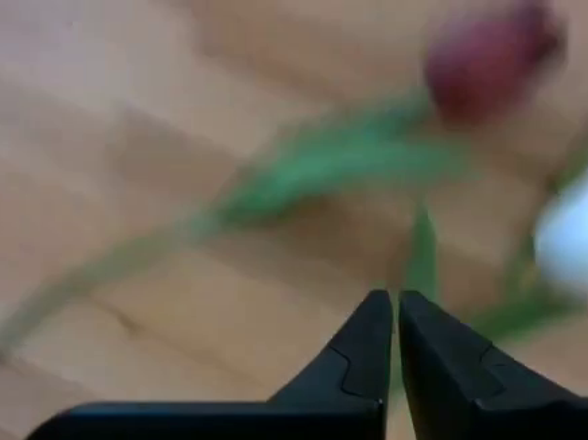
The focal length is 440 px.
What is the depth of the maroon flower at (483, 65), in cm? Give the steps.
Real size ≈ 5.0 cm
Endpoints: (430, 95), (563, 23)
Apparent size = √((563 - 430)² + (95 - 23)²) = 151 px
Depth = focal length × real size / apparent size = 440 × 5.0 / 151 = 14.6 cm
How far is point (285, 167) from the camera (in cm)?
17.4
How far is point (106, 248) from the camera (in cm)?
19.5
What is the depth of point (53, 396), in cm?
21.8
